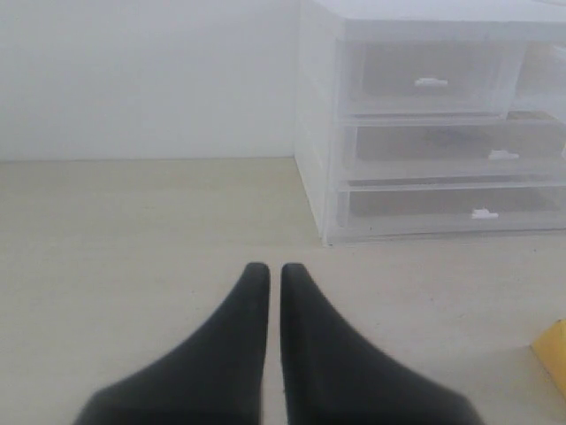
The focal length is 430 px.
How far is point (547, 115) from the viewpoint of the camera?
0.448 metres

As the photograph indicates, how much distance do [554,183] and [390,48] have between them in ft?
0.844

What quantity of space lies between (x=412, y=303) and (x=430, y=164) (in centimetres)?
15.1

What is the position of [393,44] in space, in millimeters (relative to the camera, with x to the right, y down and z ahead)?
(101, -133, 394)

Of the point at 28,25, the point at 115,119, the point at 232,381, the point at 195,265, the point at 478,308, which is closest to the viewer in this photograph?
the point at 232,381

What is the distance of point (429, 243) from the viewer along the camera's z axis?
493 mm

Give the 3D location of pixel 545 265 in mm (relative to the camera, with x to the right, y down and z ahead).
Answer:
(276, 75, 460)

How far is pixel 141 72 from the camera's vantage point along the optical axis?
1.979 ft

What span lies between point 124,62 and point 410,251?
444 mm

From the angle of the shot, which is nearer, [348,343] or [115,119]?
[348,343]

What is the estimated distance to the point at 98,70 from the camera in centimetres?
59.6

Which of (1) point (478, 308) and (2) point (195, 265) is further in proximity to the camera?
(2) point (195, 265)

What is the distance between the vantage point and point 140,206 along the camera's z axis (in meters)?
0.550

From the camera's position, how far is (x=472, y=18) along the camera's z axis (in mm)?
408

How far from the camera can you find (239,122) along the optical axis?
65.6 centimetres

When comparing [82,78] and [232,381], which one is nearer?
[232,381]

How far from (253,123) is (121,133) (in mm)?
194

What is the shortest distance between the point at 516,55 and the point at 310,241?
273mm

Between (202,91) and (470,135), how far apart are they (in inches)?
14.35

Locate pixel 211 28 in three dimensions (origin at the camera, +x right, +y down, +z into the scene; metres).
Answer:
(-0.093, -0.220, 0.586)

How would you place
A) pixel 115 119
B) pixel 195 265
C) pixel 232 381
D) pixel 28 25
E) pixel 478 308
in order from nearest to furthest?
pixel 232 381 < pixel 478 308 < pixel 195 265 < pixel 28 25 < pixel 115 119

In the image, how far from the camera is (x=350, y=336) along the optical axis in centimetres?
8.0

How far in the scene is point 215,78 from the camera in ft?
2.032
